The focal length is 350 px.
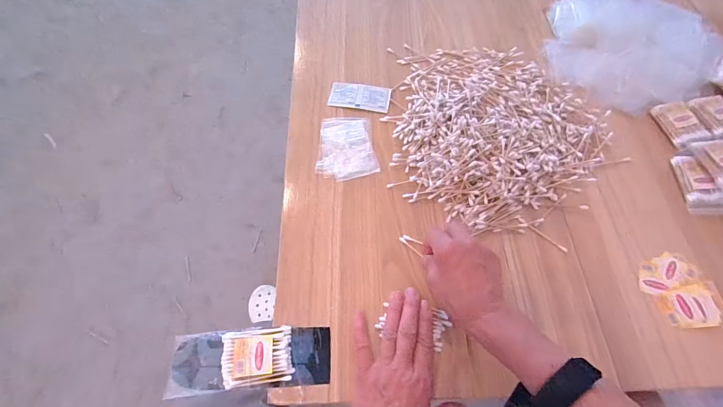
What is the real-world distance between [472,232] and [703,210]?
0.32m

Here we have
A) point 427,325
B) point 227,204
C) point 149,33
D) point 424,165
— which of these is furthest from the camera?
point 149,33

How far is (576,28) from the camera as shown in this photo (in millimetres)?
611

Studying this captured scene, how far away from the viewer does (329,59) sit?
616 mm

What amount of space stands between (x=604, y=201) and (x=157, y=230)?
1068mm

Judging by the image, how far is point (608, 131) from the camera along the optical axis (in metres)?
0.54

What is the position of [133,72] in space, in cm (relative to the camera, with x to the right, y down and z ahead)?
(-84.1, -48.4, 129.8)

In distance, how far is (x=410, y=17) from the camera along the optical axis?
67.8 centimetres

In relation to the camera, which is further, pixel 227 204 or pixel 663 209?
pixel 227 204

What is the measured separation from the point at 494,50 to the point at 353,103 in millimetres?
275

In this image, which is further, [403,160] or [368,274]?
[403,160]

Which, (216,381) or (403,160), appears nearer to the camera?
(216,381)

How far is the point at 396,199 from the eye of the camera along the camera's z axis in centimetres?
49.5

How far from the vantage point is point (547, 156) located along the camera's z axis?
488 millimetres

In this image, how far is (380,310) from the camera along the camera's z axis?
424mm

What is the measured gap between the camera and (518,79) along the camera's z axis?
1.878ft

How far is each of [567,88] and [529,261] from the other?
1.033 feet

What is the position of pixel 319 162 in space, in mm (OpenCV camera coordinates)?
(-61, -60, 517)

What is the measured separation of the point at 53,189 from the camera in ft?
3.48

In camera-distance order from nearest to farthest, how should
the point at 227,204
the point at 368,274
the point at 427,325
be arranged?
the point at 427,325
the point at 368,274
the point at 227,204

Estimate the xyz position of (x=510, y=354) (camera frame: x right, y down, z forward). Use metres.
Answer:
(0.132, 0.134, 0.311)

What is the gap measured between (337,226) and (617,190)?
40.3 centimetres

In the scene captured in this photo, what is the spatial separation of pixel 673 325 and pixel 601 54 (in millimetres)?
435
